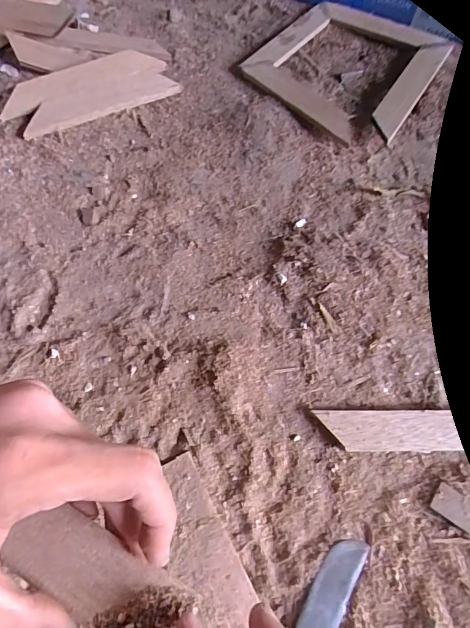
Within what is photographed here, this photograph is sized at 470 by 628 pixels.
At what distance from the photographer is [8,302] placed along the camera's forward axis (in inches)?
16.86

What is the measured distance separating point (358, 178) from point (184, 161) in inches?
8.11

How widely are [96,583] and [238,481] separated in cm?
18.1

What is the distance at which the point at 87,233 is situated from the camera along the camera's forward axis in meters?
0.454

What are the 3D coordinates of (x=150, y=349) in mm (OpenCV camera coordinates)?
(-82, 35, 393)

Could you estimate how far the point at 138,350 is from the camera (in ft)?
1.294

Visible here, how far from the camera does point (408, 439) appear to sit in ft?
1.188

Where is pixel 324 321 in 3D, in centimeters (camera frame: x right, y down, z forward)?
(8.9, 0.8, 40.8)

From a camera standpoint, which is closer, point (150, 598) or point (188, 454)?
point (150, 598)

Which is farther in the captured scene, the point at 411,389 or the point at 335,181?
the point at 335,181

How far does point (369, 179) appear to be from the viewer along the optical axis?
0.476 metres

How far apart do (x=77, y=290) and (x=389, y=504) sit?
363mm

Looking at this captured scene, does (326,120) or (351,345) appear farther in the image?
(326,120)

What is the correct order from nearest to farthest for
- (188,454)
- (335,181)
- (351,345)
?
(188,454)
(351,345)
(335,181)

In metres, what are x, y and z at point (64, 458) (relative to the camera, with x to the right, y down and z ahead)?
(-0.059, 0.050, 0.142)

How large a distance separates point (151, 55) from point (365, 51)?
299 millimetres

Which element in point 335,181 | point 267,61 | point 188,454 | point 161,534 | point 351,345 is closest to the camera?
point 161,534

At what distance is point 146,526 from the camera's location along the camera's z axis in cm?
16.4

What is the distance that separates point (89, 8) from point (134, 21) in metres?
0.087

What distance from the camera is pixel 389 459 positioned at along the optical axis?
0.368 metres

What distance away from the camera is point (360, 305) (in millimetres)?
412

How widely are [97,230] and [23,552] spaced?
339 millimetres

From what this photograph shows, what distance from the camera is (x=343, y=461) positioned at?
36.3 cm
